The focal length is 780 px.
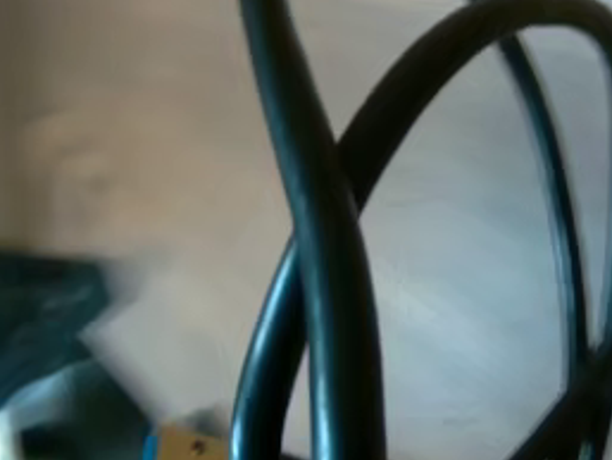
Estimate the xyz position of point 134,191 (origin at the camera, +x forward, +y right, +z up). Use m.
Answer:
(0.643, -0.139, 0.031)

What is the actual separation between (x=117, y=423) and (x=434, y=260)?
262.3 cm

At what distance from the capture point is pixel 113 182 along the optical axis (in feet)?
2.216

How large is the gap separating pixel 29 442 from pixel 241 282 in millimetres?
2291

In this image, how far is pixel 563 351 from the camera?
30.6 cm

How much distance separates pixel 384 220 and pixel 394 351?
0.233 feet

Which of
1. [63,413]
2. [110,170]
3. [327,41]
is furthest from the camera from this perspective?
[63,413]

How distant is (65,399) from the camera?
2688 mm

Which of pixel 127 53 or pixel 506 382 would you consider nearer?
pixel 506 382

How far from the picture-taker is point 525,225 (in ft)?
1.002

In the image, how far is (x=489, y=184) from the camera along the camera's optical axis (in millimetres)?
316

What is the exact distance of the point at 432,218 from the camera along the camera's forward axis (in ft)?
1.151

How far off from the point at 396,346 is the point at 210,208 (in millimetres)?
192

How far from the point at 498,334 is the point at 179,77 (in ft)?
0.968

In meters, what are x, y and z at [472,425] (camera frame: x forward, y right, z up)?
(0.362, 0.079, -0.092)

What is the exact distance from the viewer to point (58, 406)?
266.2 centimetres

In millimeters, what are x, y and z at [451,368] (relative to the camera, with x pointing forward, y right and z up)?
(365, 70, -66)

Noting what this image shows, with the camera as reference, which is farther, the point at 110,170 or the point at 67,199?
the point at 67,199

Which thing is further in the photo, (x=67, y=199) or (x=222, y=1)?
(x=67, y=199)

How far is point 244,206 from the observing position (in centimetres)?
49.5

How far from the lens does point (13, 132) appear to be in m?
0.874

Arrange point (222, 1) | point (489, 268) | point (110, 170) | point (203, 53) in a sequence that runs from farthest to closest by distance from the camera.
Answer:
point (110, 170) > point (203, 53) > point (222, 1) > point (489, 268)
